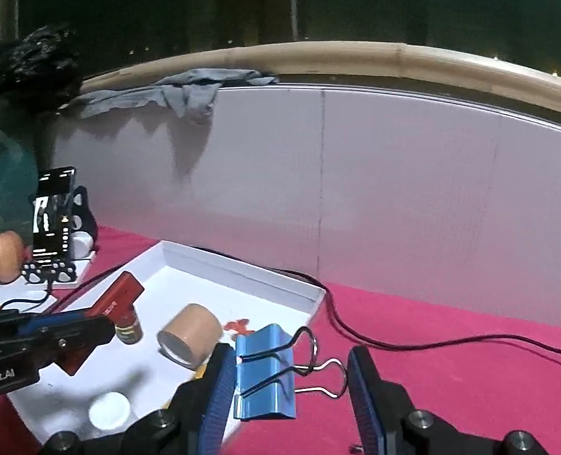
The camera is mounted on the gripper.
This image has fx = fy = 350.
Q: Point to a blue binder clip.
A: <263, 378>
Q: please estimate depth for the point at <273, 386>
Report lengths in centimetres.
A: 10.3 cm.
